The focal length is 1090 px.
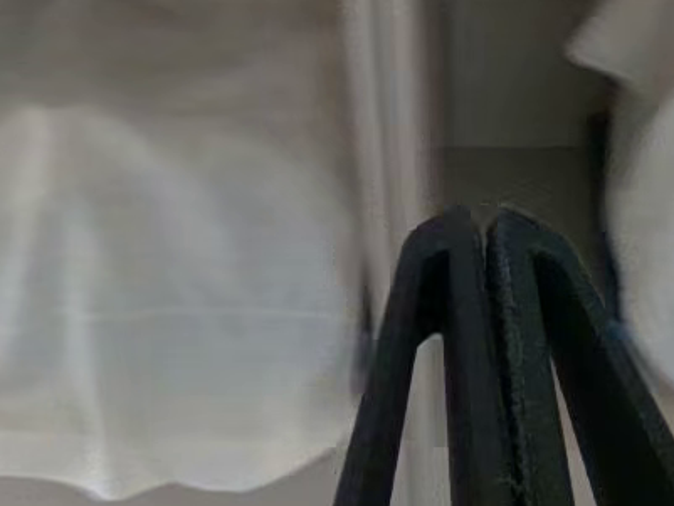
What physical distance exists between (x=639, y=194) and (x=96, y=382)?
41.2 cm

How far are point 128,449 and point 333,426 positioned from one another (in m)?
0.161

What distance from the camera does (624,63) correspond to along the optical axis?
2.399 feet

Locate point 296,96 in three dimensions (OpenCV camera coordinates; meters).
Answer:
(-0.027, -0.110, 0.783)

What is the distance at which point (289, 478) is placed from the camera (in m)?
0.848

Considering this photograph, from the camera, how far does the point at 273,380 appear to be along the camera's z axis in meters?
0.810

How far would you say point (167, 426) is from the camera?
0.821m

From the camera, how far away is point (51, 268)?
2.610ft

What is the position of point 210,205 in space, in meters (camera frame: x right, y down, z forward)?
(-0.088, -0.033, 0.781)

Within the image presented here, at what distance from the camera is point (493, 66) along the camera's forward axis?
0.962 metres

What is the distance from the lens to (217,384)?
0.815 m

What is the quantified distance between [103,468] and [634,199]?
0.435 m

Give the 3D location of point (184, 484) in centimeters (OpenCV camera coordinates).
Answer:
(-12.1, 18.5, 87.2)

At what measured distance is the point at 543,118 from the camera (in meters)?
0.996

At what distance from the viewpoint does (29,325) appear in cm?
81.8
